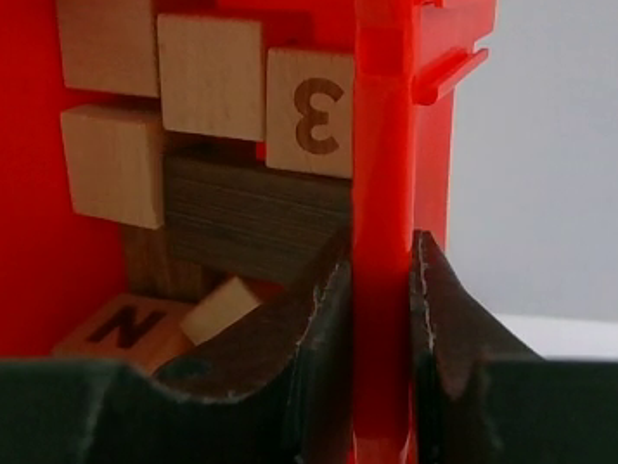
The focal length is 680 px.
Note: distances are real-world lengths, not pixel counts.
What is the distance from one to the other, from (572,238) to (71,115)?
0.566 m

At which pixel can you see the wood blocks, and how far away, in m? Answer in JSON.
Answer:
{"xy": [213, 75], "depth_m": 0.163}

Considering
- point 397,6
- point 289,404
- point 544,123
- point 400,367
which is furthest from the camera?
point 544,123

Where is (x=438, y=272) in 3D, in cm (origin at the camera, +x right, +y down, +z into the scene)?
(2.2, 0.7, 11.3)

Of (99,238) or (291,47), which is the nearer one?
(291,47)

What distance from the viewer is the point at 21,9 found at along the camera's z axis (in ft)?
0.552

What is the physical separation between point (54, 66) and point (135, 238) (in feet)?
0.178

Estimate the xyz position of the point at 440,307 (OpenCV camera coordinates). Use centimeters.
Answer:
(1.9, 1.1, 9.7)

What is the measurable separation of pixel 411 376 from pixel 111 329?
0.107 metres

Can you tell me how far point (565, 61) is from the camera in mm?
516

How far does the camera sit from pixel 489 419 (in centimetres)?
3.4

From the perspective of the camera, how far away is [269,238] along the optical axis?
177mm

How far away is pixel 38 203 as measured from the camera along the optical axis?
0.187 metres

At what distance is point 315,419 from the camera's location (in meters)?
0.087

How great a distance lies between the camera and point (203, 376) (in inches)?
2.94

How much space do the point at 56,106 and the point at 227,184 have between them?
0.050 meters

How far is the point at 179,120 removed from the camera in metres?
0.172

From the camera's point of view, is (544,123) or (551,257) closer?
(544,123)
